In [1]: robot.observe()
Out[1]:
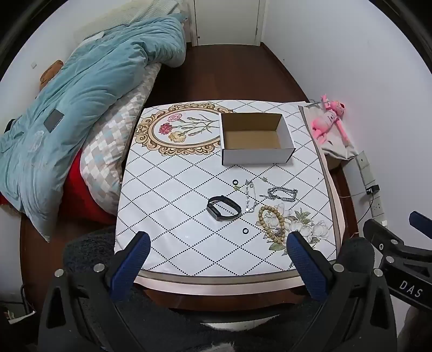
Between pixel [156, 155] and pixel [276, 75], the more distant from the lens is pixel [276, 75].
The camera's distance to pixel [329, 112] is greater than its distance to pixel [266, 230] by 37 cm.
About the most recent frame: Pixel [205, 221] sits 37 cm from the camera.
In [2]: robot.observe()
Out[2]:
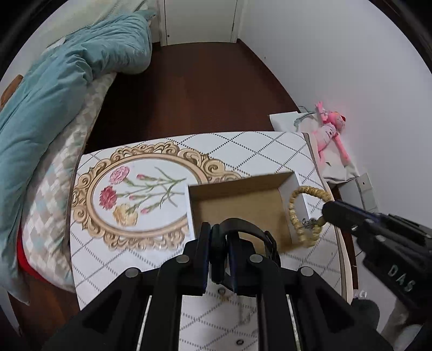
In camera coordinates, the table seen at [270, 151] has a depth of 34 cm.
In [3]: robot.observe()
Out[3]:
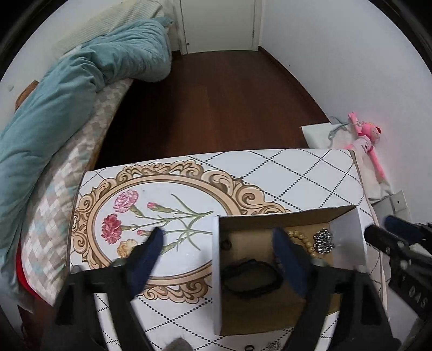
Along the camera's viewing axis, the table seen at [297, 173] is 25 cm out.
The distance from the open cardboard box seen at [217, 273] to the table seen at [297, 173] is 20 cm.
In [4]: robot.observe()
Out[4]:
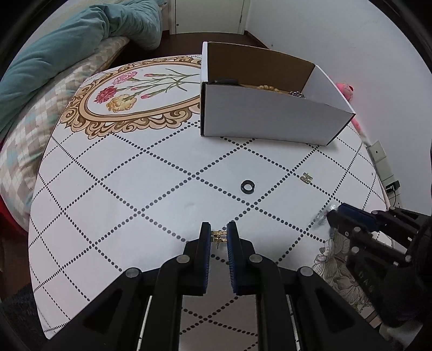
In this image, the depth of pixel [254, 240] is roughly 14 cm.
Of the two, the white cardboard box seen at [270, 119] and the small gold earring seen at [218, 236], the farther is the white cardboard box.
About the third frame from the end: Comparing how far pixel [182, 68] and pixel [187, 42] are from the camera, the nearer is pixel [182, 68].
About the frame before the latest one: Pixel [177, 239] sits 21 cm from the camera.
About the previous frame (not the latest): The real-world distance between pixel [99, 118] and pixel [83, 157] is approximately 14 cm.
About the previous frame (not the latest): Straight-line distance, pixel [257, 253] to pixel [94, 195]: 29 cm.
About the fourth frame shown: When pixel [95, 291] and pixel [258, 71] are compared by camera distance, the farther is pixel [258, 71].
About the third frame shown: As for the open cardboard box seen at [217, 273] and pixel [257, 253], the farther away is pixel [257, 253].
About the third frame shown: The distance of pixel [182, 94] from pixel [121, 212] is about 107 cm.
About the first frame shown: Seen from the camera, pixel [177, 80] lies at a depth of 126 cm.
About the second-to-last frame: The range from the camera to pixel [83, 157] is 30 cm.
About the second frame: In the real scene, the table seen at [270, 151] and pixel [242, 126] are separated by 64 cm, point to point.
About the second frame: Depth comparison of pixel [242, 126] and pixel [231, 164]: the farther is pixel [242, 126].
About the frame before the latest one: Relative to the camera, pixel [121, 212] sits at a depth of 23 cm.
